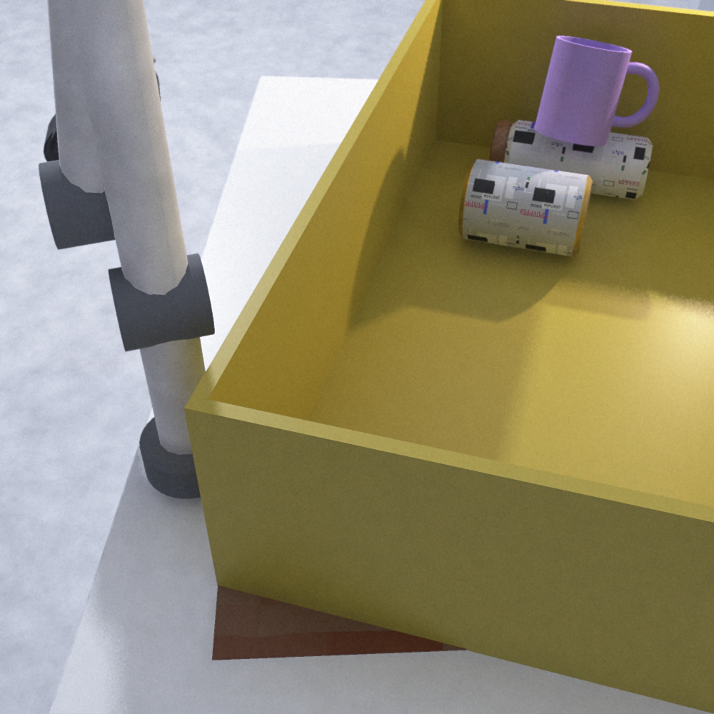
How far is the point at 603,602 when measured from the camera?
541 millimetres

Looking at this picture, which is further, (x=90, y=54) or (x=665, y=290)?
(x=665, y=290)

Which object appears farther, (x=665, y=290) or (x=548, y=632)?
(x=665, y=290)

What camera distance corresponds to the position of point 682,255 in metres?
0.903

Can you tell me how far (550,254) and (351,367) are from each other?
0.237 meters

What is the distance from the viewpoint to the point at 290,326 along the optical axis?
665 mm

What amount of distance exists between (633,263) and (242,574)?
0.478 meters

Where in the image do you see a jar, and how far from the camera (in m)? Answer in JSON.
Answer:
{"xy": [602, 163], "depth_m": 0.936}

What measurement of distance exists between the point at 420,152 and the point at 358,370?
0.985 ft

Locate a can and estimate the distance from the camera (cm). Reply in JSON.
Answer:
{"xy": [524, 207], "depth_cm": 86.2}

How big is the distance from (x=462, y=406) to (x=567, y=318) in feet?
0.469

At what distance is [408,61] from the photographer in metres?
0.860

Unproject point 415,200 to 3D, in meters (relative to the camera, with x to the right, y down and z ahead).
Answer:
(0.058, -0.155, 0.973)

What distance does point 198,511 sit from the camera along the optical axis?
27.39 inches

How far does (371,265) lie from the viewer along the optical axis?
0.871m

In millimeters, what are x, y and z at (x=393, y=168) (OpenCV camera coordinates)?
(33, -170, 884)

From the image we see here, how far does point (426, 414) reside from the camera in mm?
759

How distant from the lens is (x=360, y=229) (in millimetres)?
805

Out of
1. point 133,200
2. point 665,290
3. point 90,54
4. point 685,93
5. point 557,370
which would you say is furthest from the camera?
point 685,93
